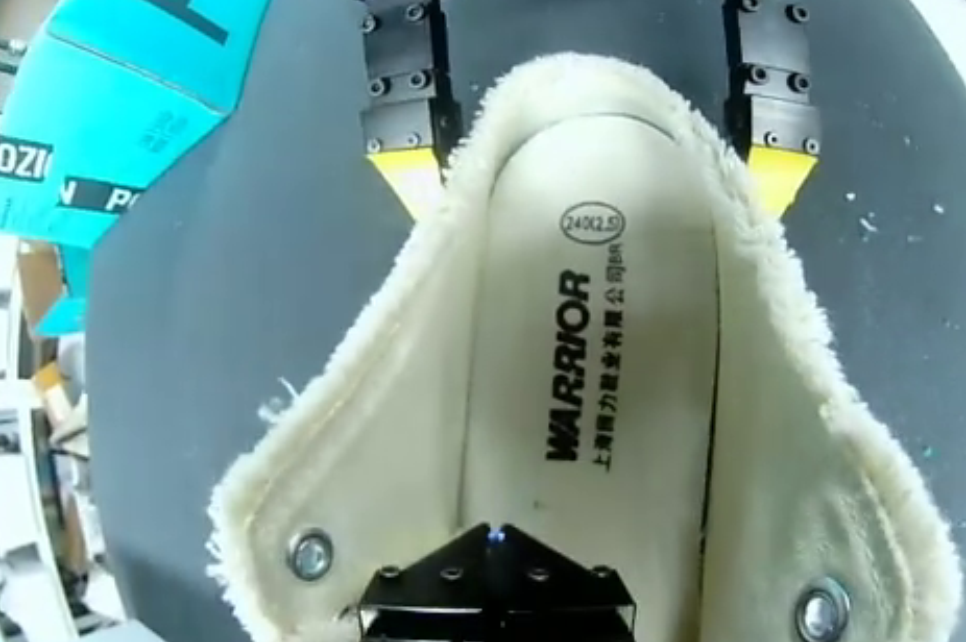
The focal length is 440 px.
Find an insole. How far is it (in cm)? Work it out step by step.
Location: (595, 349)
Opposite edges: (470, 387), (709, 405)
Apparent size = sqrt((709 - 470)**2 + (405 - 387)**2) = 240 px
True size ~ 6.5 cm
Depth = focal length * true size / apparent size = 440 * 6.5 / 240 = 11.9 cm
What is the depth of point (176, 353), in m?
0.215
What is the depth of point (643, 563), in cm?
11.0
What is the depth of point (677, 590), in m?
0.107
